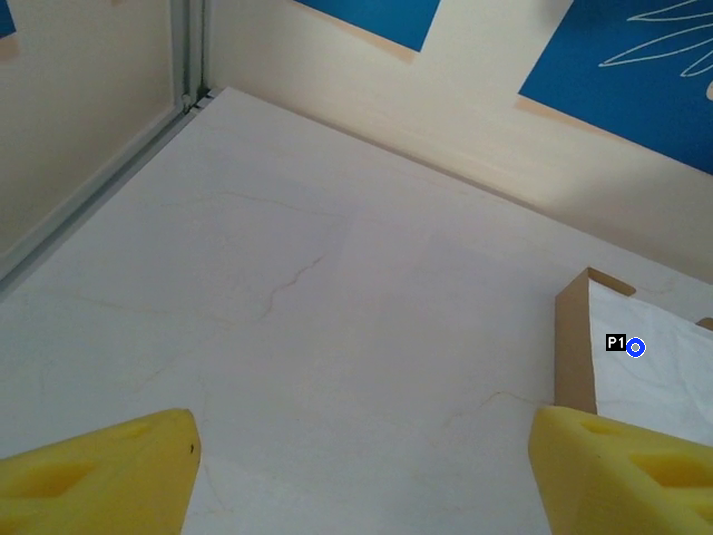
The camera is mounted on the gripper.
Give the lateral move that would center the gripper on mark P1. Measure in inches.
Around 10.4 inches to the right.
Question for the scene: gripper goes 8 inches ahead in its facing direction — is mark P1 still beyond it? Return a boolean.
True
